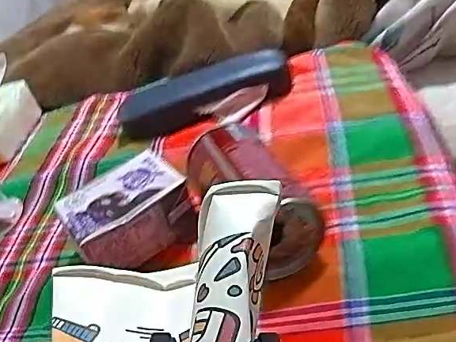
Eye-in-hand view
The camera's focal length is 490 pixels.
**Should the camera pan left to bring the purple carton at (123, 211) to the centre of the shot?**
Yes

**To tow the purple carton at (123, 211) further from the centre of the photo, which side of it should the rope be tied to, right or left?**
Left

